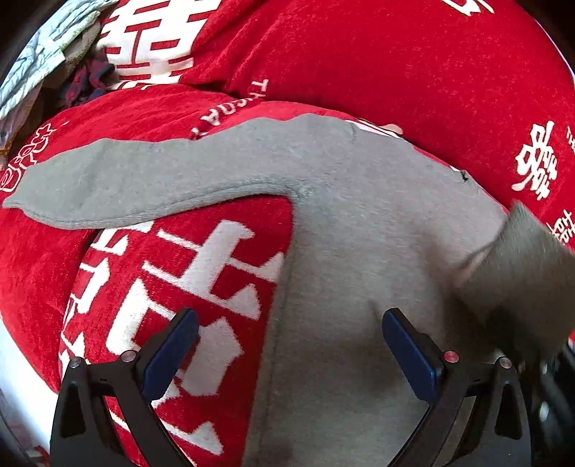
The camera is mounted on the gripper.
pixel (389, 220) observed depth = 17 centimetres
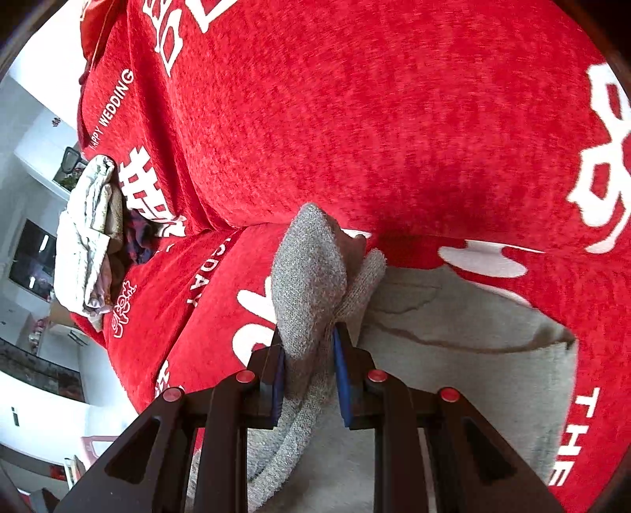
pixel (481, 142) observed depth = 11 centimetres
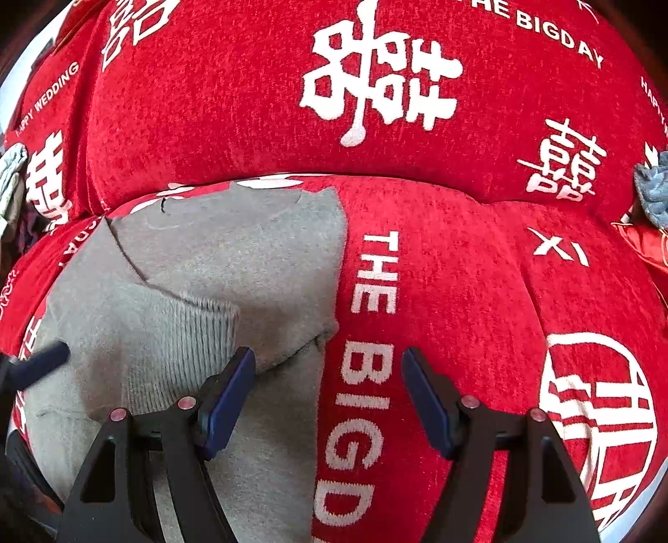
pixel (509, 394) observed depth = 14 centimetres
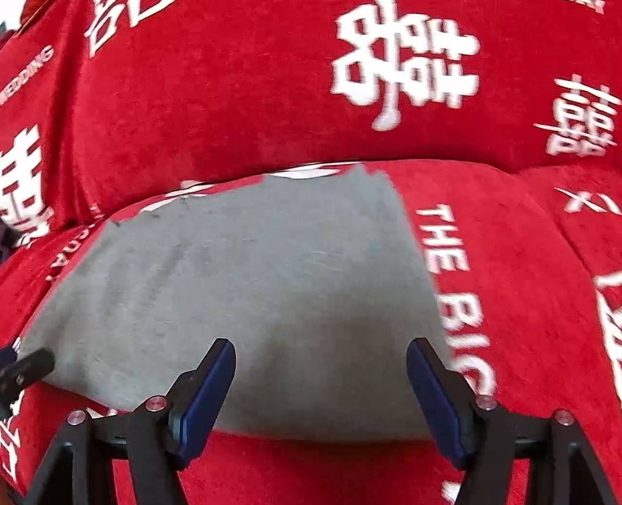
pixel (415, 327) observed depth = 18 centimetres
